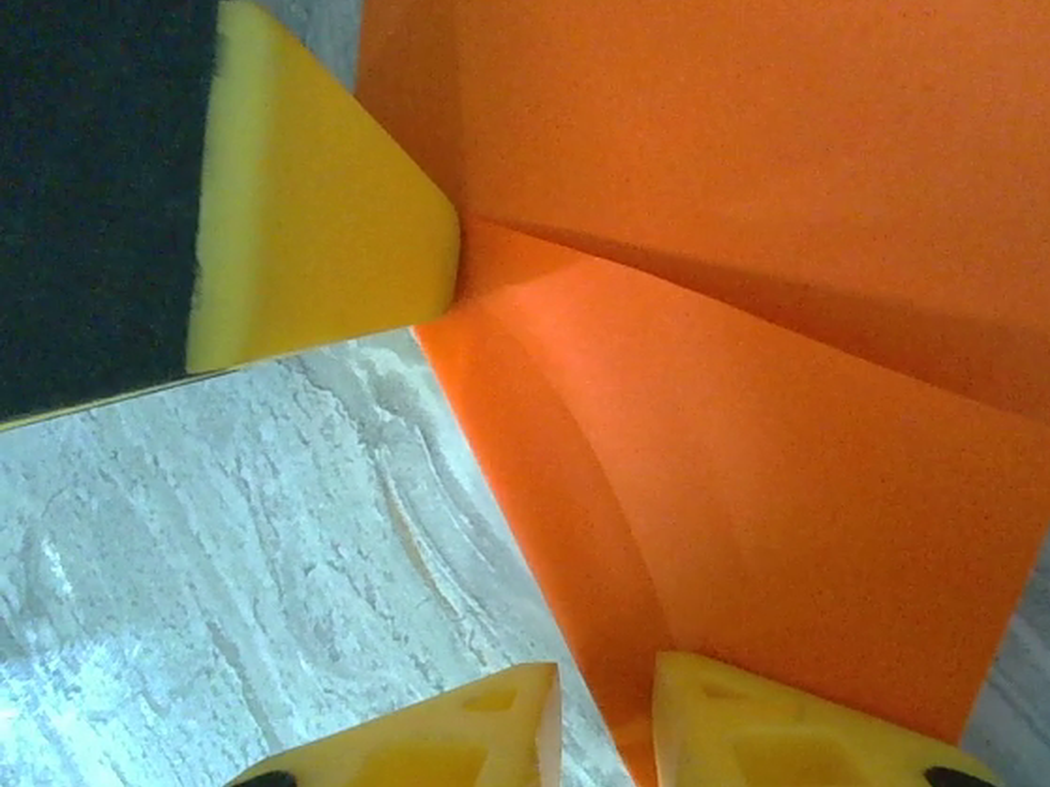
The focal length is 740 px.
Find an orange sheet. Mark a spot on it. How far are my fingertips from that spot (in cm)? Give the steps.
Where the fingertips would meet: pixel (611, 693), depth ≈ 9.3 cm
Orange sheet: pixel (727, 489), depth ≈ 8.5 cm
Forward = object depth - fingertip depth = 8.5 - 9.3 = -0.8 cm
Right of the fingertips ≈ 1.3 cm
Down from the fingertips ≈ -2.7 cm
Straight-line distance = √(forward² + right² + down²) = √((-0.8)² + 1.3² + (-2.7)²) = 3.1 cm
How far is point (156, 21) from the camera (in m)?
0.063
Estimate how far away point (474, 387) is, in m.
0.101
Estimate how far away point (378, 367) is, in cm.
11.2
